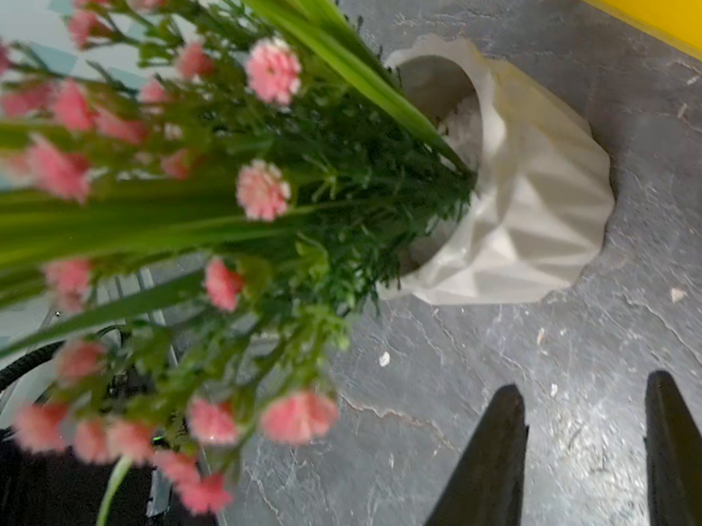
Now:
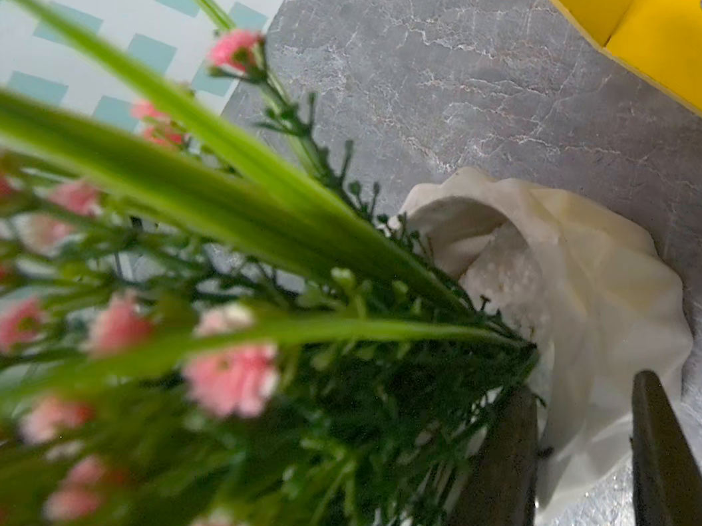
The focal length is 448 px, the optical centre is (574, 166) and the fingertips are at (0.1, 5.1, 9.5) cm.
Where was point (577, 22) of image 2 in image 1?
out of view
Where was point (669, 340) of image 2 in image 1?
[590, 187]
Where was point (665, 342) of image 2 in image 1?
[586, 186]
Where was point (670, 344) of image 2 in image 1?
[591, 190]
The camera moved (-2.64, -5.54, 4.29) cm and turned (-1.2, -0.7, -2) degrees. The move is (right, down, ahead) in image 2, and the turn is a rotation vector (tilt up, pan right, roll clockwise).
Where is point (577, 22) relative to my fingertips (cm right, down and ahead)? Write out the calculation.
In image 1: out of view, so can't triangulate
Estimated depth ~ 17.6 cm
Right of the camera ~ 0.1 cm
Down from the camera ~ -5.3 cm
Offset = (right, down, depth) - fingertips = (0.1, -5.3, 17.6) - (0.1, 5.1, 9.5) = (0.0, -10.4, 8.1) cm
Between the fingers? no
